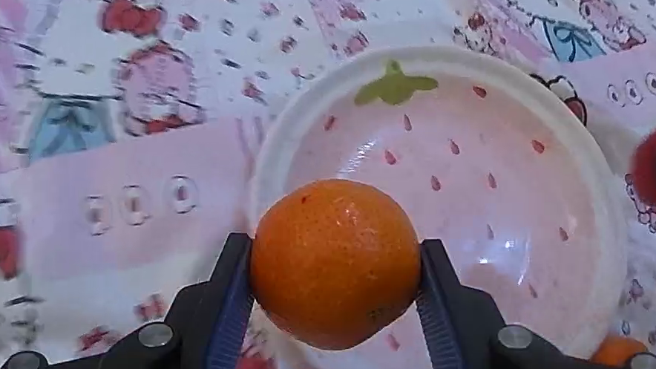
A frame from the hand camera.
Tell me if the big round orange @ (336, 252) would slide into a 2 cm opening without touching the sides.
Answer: No.
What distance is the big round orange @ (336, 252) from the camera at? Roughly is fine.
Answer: Roughly 9 cm.
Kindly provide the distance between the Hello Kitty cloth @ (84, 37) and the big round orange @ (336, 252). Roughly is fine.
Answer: Roughly 23 cm.
